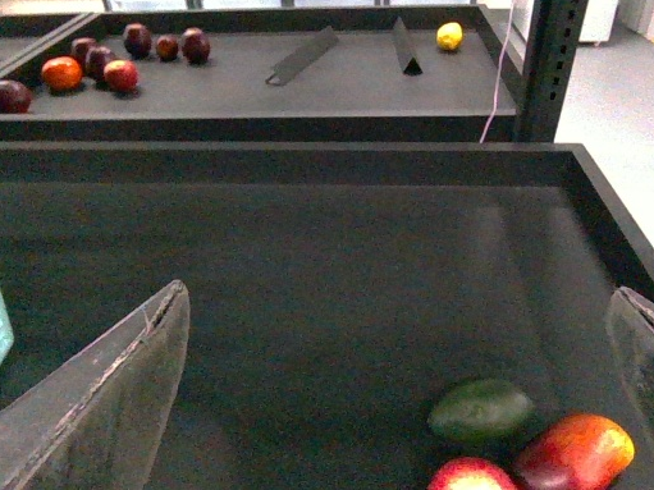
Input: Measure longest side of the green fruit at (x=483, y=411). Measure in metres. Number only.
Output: 0.095
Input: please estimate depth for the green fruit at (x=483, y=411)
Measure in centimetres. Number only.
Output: 46.2
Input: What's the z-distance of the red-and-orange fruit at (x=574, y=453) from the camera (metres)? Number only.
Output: 0.415
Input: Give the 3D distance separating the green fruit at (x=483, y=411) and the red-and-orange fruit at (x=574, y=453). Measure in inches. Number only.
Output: 3.2
